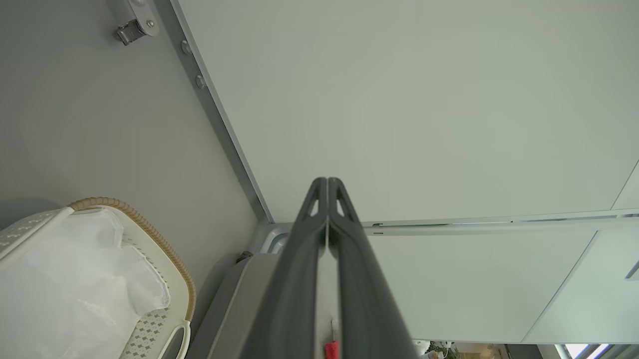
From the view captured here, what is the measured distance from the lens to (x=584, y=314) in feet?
3.128

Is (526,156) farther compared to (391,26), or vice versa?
(526,156)

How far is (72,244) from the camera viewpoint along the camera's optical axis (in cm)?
33.3

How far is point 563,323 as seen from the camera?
1.016m

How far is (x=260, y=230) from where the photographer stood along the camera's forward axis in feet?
3.298

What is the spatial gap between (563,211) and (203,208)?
107.9 centimetres

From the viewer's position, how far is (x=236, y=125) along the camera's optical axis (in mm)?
717

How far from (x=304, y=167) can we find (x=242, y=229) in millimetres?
338

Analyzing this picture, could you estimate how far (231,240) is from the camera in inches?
31.94

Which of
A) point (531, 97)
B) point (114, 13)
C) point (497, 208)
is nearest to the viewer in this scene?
point (114, 13)

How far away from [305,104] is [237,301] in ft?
1.768

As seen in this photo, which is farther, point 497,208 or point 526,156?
point 497,208

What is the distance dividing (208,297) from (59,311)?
40.8 cm

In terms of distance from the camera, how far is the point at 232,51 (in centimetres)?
59.6

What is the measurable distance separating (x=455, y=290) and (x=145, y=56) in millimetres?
1338

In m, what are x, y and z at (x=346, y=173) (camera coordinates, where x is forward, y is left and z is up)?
(0.757, -0.082, -0.009)

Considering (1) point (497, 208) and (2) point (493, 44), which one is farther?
(1) point (497, 208)

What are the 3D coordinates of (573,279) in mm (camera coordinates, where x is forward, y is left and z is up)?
(840, -933, -405)

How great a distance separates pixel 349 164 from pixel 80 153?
609 mm

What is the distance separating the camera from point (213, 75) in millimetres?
637

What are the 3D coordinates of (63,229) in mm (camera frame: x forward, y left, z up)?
(312, 352, -82)

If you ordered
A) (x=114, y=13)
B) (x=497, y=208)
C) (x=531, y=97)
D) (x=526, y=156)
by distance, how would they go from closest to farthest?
1. (x=114, y=13)
2. (x=531, y=97)
3. (x=526, y=156)
4. (x=497, y=208)

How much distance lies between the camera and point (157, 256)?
0.406m
